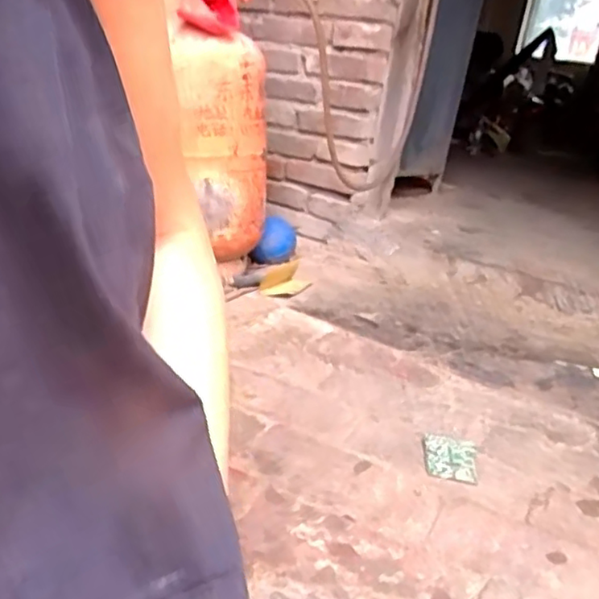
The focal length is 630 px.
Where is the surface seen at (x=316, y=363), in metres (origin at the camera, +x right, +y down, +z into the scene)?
(0.028, 0.110, 1.082)

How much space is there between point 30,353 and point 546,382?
1032mm

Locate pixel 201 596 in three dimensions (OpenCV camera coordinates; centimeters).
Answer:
(-3.5, 10.7, 22.8)

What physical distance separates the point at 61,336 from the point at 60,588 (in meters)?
0.081

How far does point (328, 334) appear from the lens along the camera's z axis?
1.186 m

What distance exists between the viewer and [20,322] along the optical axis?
199 mm

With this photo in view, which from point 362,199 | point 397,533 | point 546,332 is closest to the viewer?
point 397,533

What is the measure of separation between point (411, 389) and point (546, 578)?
416mm

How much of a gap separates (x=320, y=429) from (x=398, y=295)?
1.989ft

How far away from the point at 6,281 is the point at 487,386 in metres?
0.975

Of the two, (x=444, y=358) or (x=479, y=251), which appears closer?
(x=444, y=358)

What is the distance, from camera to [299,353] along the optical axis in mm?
1107

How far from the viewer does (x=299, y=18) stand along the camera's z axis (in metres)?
1.572

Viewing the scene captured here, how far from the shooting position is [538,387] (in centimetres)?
106.4

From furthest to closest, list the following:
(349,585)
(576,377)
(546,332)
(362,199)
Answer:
1. (362,199)
2. (546,332)
3. (576,377)
4. (349,585)

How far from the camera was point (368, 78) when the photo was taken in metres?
1.572

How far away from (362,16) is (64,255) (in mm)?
1499

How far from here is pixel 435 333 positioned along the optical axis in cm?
123.7

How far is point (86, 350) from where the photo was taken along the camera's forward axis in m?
0.213

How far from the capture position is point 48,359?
0.680 feet

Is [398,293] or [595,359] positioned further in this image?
[398,293]

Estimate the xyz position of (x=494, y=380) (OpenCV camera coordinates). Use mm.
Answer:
(338, 140, 1092)

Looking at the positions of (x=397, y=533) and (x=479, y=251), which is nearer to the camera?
(x=397, y=533)
